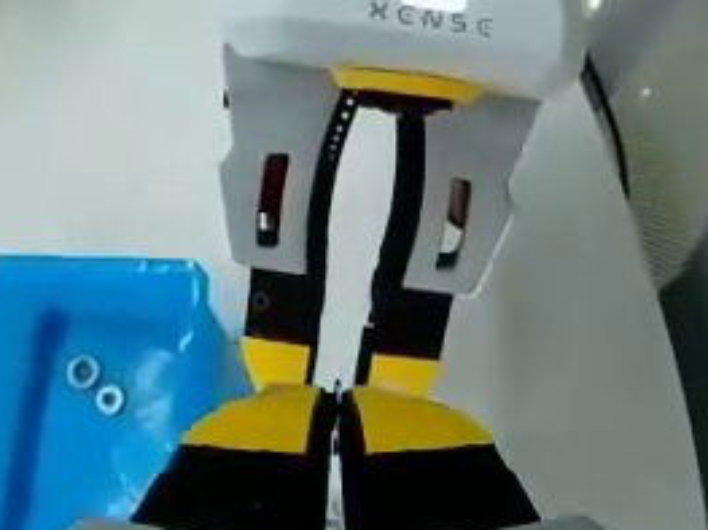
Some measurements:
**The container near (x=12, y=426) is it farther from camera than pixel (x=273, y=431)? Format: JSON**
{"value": true}

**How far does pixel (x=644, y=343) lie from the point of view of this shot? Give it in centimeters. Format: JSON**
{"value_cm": 25.9}

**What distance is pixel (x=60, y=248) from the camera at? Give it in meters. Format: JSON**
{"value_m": 0.308}

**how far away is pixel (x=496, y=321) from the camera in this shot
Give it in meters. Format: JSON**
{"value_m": 0.274}

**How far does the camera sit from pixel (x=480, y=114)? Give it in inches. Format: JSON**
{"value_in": 5.7}

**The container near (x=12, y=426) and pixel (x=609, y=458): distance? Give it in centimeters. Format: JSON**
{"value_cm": 28.4}

